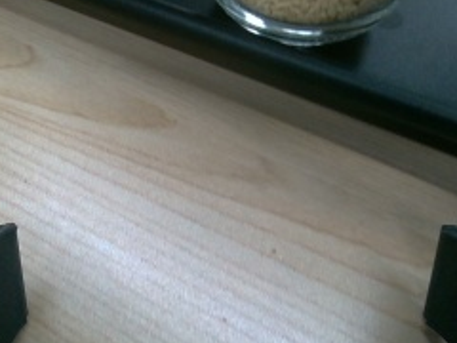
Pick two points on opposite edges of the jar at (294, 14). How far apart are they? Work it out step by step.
Real span ≈ 4.1 cm
Edge pixels: (229, 14), (387, 14)
Span in the image = 387 − 229 = 158 px
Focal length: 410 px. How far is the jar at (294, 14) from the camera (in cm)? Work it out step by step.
Depth = focal length × real span / span in the image = 410 × 4.1 / 158 = 10.6 cm
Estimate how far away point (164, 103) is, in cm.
12.5
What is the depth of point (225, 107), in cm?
12.4
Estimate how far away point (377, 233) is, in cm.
10.6
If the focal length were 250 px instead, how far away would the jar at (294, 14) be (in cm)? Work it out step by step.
Depth = focal length × real span / span in the image = 250 × 4.1 / 158 = 6.5 cm
